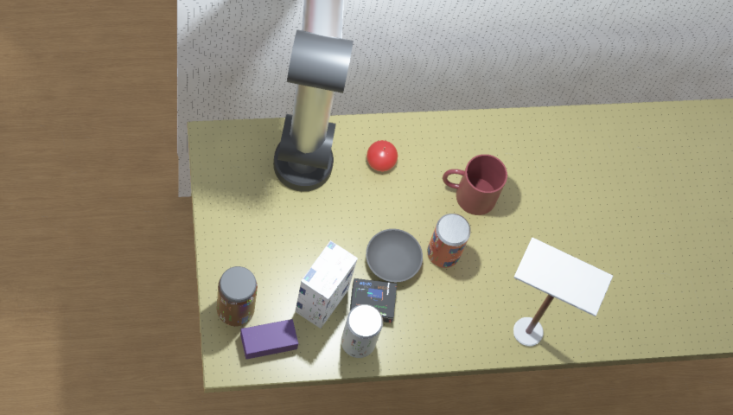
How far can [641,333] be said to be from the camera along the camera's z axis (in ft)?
9.664

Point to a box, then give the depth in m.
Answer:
[375,296], 2.882 m

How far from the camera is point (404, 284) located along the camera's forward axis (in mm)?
2931

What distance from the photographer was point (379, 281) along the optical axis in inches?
114.01

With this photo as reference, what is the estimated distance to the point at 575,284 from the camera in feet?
8.656

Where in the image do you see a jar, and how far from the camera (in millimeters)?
[236,296], 2734 millimeters

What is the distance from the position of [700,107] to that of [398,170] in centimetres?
65.4

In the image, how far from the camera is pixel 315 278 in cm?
273.9

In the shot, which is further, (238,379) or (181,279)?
(181,279)

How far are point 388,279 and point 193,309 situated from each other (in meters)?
0.877

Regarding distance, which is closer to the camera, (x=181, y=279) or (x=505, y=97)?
(x=505, y=97)

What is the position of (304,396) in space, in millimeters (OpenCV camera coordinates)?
(-145, 444, 3595)

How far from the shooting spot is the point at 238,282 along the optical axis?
274.4cm

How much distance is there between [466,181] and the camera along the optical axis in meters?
2.920

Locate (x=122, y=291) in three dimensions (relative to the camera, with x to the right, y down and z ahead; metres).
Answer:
(-0.583, 0.201, 3.647)

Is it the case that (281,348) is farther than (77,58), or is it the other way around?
(77,58)

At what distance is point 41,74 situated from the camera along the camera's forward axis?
151.61 inches

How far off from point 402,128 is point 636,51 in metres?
0.589

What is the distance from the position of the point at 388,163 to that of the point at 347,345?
382 mm
